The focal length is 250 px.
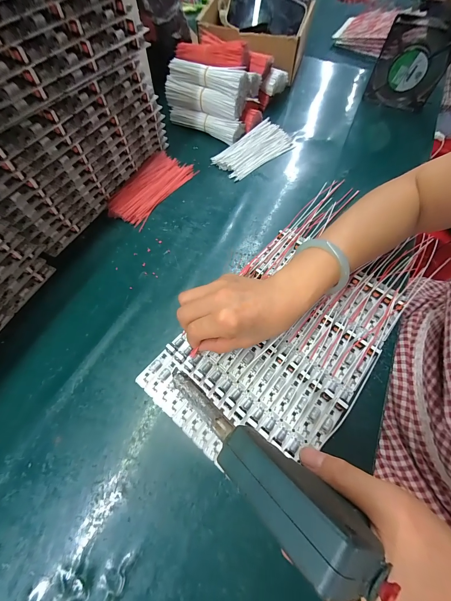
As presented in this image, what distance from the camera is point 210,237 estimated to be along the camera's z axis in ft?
1.236

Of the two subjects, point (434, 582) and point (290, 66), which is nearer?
point (434, 582)

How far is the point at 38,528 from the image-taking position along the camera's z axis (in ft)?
0.743

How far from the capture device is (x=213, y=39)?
1.564ft

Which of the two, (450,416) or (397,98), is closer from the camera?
(450,416)

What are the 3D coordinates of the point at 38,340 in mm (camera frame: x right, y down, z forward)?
(-225, 49, 300)

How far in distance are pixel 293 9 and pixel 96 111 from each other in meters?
0.526

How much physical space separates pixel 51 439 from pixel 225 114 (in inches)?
21.23

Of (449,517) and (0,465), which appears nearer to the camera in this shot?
(0,465)

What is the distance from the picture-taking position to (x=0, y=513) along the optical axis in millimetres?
230

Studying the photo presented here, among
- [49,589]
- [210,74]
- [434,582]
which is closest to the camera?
[434,582]

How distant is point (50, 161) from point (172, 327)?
248 millimetres

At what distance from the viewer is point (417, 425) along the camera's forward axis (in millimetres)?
295

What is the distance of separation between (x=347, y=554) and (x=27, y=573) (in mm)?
276

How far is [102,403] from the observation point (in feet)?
0.889

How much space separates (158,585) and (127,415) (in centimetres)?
13.8

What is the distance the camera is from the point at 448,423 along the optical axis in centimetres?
22.1

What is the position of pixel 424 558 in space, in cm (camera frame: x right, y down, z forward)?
(10.8, 14.0, 13.5)

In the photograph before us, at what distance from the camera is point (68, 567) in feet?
0.703

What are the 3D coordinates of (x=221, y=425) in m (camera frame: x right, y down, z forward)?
(-0.003, 0.088, 0.176)

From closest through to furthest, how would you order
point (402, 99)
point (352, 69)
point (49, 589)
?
point (49, 589) < point (402, 99) < point (352, 69)

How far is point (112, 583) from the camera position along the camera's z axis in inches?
8.26

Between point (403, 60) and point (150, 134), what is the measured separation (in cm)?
49.3
